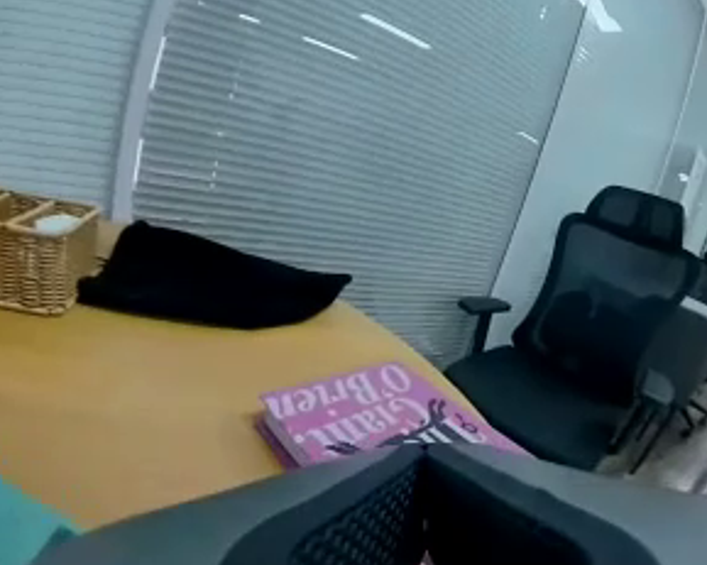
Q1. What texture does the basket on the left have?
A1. Woven wicker

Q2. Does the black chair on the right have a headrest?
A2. Yes, it has a headrest at the top.

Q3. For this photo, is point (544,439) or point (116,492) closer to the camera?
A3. point (116,492)

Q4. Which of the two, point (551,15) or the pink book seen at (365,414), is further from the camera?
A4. point (551,15)

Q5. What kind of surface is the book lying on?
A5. A yellowish-tan tabletop

